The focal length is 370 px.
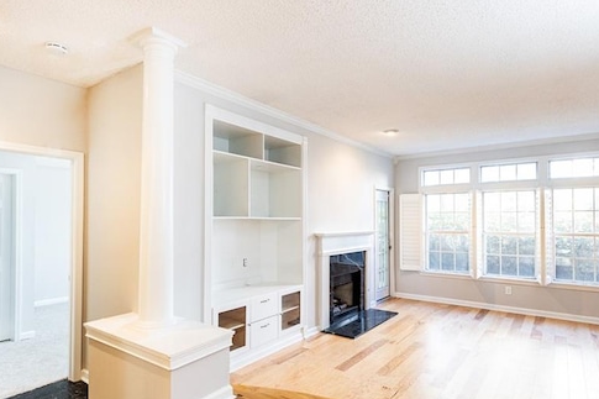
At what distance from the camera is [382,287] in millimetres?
6461

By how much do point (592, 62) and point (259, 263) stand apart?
3.53 m

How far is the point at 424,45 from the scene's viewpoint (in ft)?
8.38

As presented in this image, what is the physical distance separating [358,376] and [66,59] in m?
3.50

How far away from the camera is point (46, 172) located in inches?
235

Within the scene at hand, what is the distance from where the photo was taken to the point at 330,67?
9.52 feet

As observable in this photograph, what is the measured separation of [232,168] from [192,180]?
77cm

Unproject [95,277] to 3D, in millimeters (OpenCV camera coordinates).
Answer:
(-1723, 658, 2983)

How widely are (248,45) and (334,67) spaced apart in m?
0.73

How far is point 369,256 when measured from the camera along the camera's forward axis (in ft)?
18.8

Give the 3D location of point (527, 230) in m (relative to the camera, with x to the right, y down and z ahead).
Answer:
(3.41, 0.47, 5.66)

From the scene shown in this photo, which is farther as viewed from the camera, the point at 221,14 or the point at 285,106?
the point at 285,106

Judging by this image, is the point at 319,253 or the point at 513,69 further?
the point at 319,253

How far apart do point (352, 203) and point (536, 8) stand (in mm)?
3531

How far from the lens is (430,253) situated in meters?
6.50

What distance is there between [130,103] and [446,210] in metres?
5.30

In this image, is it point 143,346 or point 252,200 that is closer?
point 143,346

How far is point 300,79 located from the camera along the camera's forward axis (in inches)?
124

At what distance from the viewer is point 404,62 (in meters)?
2.83

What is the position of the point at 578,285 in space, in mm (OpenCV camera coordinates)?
(3852, 1206, 5249)

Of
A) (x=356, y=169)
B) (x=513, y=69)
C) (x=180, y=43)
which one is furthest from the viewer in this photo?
(x=356, y=169)

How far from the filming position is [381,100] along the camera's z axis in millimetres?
3705

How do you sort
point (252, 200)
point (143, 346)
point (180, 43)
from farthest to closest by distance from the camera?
point (252, 200) > point (180, 43) > point (143, 346)
